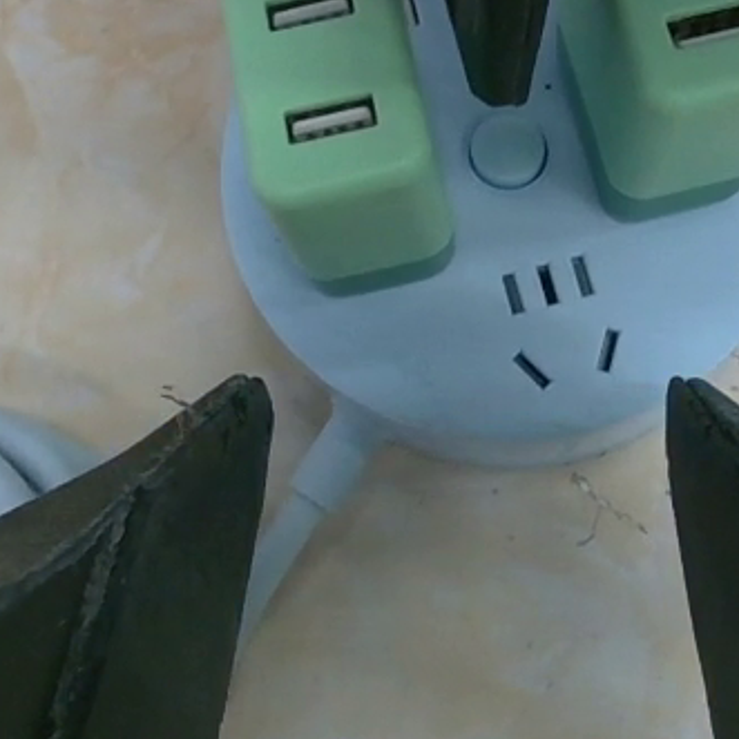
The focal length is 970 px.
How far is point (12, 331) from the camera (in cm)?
20.4
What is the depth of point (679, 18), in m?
0.133
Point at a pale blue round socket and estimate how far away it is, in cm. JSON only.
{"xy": [510, 141], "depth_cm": 17.7}
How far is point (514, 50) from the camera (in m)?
0.127
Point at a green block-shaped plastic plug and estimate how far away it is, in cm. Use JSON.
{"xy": [682, 25], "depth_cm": 13.4}
